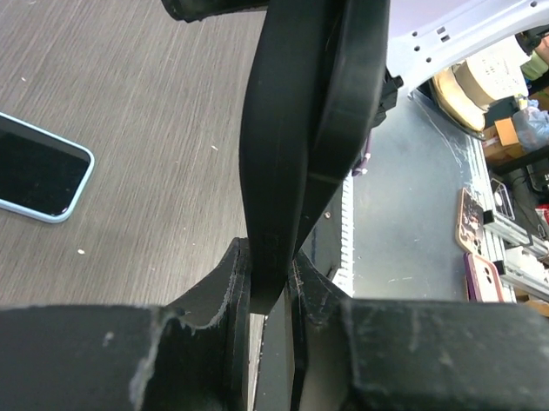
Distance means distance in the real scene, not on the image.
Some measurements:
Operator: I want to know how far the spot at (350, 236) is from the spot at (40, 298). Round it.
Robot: 37 cm.
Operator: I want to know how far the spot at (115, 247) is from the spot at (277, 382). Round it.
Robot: 21 cm.
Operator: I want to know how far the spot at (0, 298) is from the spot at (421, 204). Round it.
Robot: 60 cm.
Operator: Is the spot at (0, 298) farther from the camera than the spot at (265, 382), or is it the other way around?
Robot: The spot at (265, 382).
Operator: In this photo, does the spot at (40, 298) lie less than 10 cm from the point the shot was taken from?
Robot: No.
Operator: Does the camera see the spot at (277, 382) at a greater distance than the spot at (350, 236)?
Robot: No.
